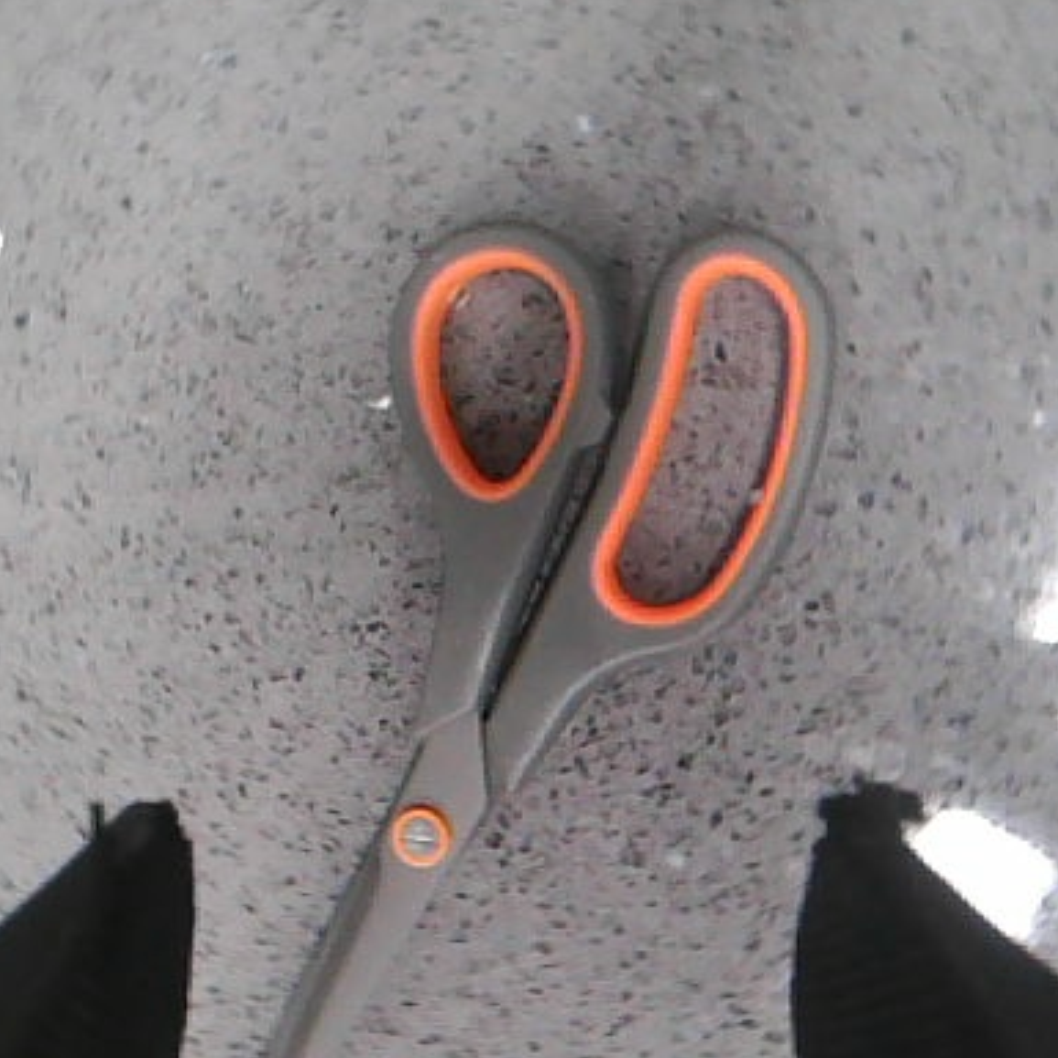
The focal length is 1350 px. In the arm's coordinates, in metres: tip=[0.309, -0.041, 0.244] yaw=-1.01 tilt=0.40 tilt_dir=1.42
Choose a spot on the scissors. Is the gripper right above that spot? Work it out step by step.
Scissors: pixel (539, 616)
Spot straight below the gripper: (695, 656)
Gap right in the picture ~ -0.028 m
Gap up in the picture ~ 0.005 m
Picture right, in the arm's axes = (cos(yaw), sin(yaw)) = (cos(-1.01), sin(-1.01)) = (0.532, -0.847)
Picture up, in the arm's axes = (-sin(yaw), cos(yaw)) = (0.847, 0.532)
Move = gap right * picture right + gap up * picture up = -0.028 * (0.532, -0.847) + 0.005 * (0.847, 0.532) = (-0.011, 0.026) m
Target = tip + move = (0.309, -0.041) + (-0.011, 0.026) = (0.298, -0.015) m
Distance to move = sqrt((-0.011)**2 + 0.026**2) = 0.028 m
Lined up (within 0.02 m)? 0.028 >= 0.02, so no
